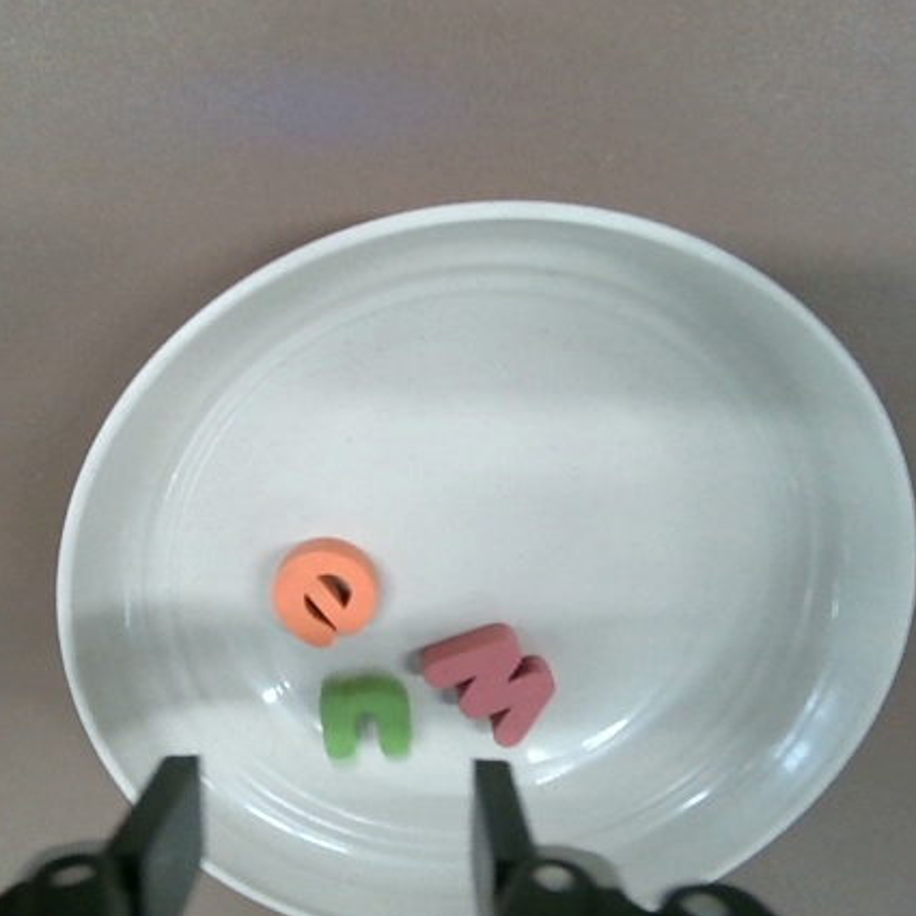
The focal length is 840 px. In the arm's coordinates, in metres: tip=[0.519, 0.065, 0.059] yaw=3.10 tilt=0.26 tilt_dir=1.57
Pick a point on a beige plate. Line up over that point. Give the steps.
Beige plate: pixel (490, 565)
Going straight down, the gripper lands at: (349, 646)
Error right in the picture ≈ 0.036 m
Error up in the picture ≈ 0.023 m
Picture right, in the arm's axes = (cos(yaw), sin(yaw)) = (cos(3.10), sin(3.10)) = (-0.999, 0.042)
Picture up, in the arm's axes = (-sin(yaw), cos(yaw)) = (-0.042, -0.999)
Move = error right × picture right + error up × picture up = 0.036 × (-0.999, 0.042) + 0.023 × (-0.042, -0.999) = (-0.037, -0.021) m
Target = tip + move = (0.519, 0.065) + (-0.037, -0.021) = (0.482, 0.044) m
Distance to move = √((-0.037)² + (-0.021)²) = 0.043 m
Lined up already (within 0.02 m)? 0.043 ≥ 0.02, so no
